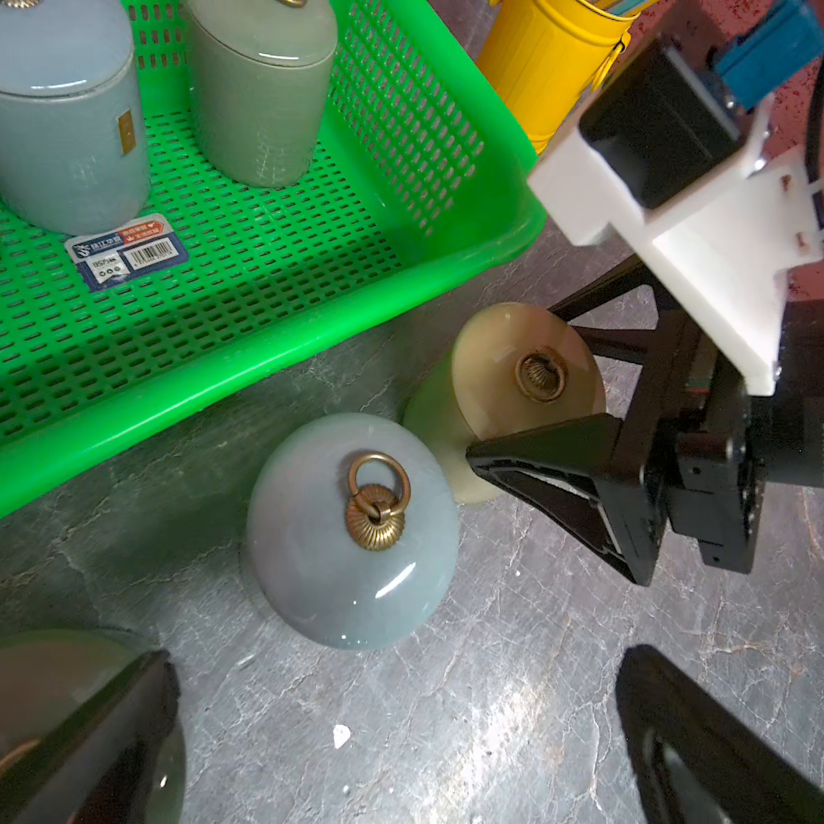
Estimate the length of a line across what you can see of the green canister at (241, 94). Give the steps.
True size ≈ 7.7 cm
Endpoints: (191, 94), (327, 94)
Size in pixels = 327 - 191 = 136 px
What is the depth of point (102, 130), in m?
0.211
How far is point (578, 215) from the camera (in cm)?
12.7
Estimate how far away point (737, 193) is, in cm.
12.9
